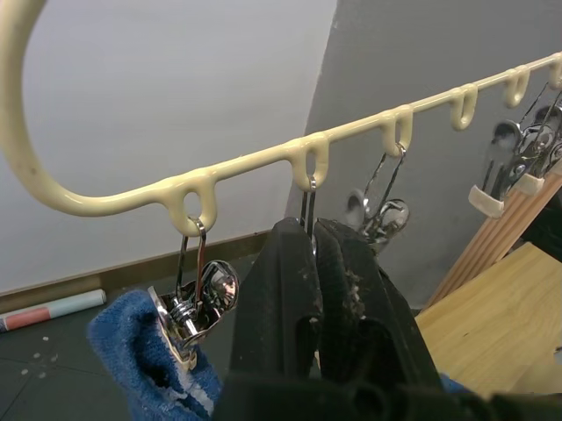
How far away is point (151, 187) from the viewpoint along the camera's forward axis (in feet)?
0.315

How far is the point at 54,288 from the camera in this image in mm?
943

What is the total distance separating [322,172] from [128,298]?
0.092m

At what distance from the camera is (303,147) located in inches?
4.15

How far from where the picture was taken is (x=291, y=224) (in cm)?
8.8

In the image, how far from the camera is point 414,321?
0.065 metres

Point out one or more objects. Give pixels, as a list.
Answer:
- metal clip (307,206)

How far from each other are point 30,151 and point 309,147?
75 mm

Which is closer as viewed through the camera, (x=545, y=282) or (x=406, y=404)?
(x=406, y=404)

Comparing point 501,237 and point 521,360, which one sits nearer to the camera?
point 521,360

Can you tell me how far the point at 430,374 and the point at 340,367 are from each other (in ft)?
0.052

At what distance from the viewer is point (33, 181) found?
0.087 meters

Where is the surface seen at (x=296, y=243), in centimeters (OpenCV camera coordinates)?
(0.3, 0.8, 7.9)

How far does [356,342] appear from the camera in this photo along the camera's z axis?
0.209 feet

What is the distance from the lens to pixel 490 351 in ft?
1.150

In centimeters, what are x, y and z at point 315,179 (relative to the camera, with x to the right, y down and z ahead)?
(1.1, -1.0, 11.2)

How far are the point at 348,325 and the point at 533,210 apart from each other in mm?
516

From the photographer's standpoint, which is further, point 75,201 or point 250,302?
point 75,201
